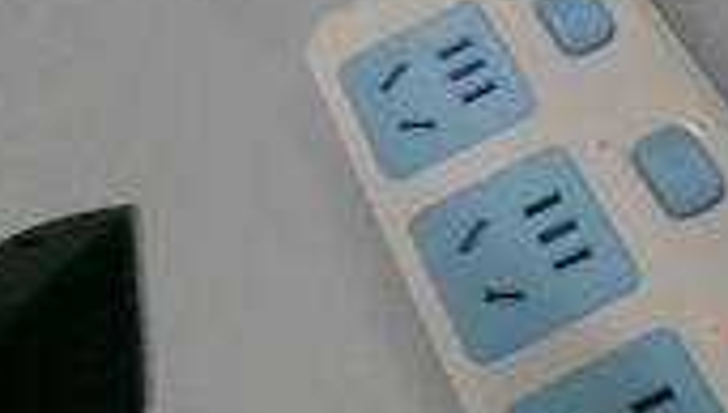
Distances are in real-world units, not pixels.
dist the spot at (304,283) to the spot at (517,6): 7.8 centimeters
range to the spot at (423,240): 17.8 centimeters
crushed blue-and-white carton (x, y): No crushed blue-and-white carton in this image
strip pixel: (636,304)
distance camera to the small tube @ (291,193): No small tube visible
